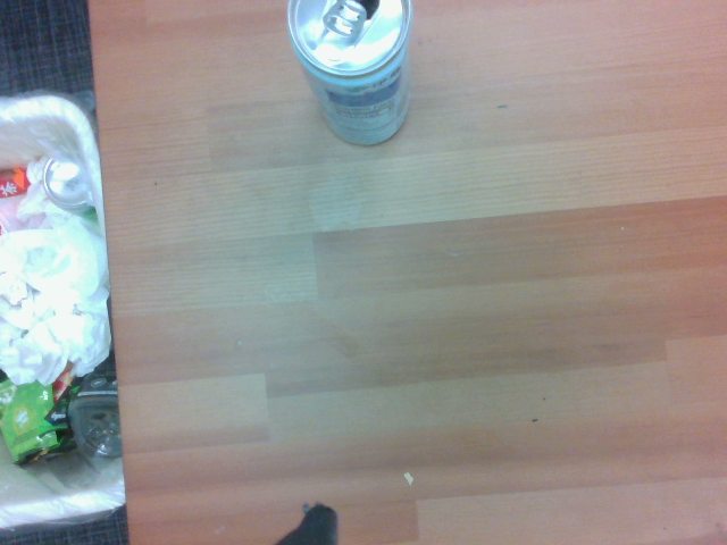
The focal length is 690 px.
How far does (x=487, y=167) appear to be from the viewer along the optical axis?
0.431m

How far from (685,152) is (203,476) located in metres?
0.357

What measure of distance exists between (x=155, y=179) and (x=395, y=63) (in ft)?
0.636

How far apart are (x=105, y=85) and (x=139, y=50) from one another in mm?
31

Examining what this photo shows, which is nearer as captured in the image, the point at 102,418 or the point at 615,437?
the point at 615,437

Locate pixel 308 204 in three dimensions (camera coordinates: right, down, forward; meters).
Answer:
(-0.036, -0.038, 0.432)

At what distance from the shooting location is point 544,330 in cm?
42.5

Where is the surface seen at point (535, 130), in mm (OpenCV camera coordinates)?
(106, -85, 432)

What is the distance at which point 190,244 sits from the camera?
1.419ft

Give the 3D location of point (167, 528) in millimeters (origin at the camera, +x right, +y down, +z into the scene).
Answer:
(-120, 160, 423)

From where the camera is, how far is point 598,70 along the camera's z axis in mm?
433

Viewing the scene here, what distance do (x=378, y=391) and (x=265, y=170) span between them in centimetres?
15.5

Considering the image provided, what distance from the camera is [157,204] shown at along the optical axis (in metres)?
0.434

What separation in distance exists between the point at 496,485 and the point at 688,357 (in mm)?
140

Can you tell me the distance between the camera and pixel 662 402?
421mm

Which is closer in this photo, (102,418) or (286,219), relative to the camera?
(286,219)

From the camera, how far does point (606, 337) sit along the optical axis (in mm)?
424

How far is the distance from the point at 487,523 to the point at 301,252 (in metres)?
0.200

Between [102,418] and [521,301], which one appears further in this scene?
[102,418]

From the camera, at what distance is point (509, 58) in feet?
1.425

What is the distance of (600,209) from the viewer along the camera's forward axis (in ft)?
1.405
